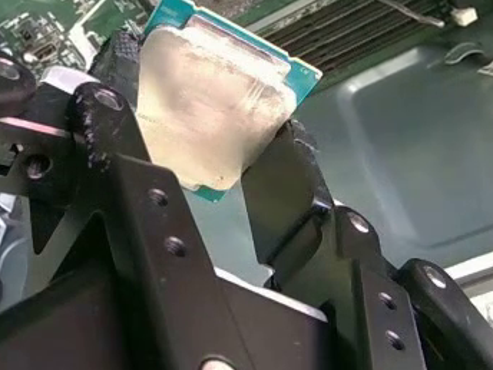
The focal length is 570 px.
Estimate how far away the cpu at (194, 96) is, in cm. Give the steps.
Physical span ≈ 3.8 cm
Opposite edges: (139, 66), (270, 138)
Span in the image = sqrt((270 - 139)^2 + (138 - 66)^2) = 149 px
Distance from the camera = focal length * physical span / span in the image = 570 * 3.8 / 149 = 14.5 cm
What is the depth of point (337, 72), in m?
0.32
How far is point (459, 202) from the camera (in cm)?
23.1
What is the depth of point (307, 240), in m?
0.12
